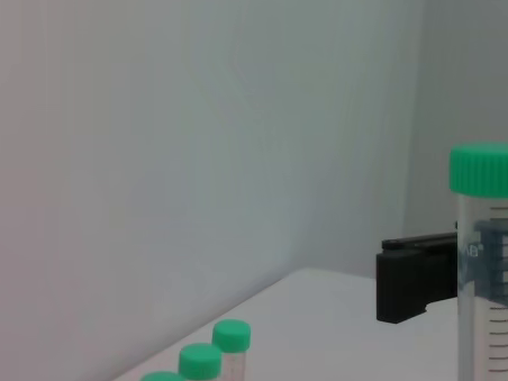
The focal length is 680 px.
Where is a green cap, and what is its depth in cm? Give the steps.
Position in the image: (230, 333)
Opposite edges: (212, 336), (250, 336)
Span in the image = 250 − 212 = 38 px
True span ≈ 2.0 cm
Distance = focal length × true span ÷ span in the image = 680 × 2.0 ÷ 38 = 35.8 cm
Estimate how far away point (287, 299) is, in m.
0.75
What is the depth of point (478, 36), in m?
1.09
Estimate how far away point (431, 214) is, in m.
1.14
